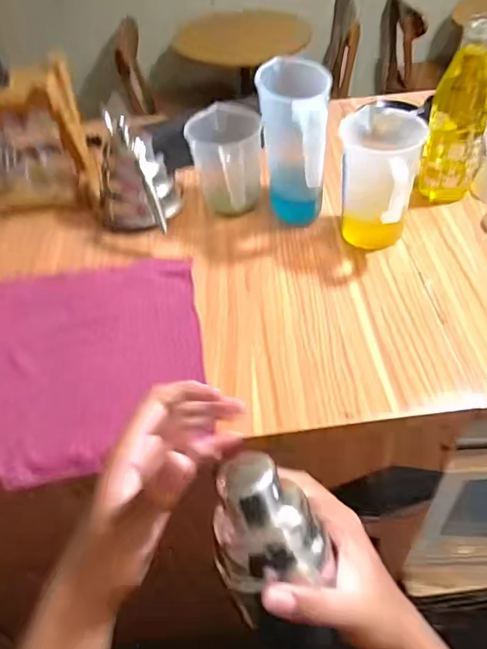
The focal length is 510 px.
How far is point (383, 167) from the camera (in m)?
0.685
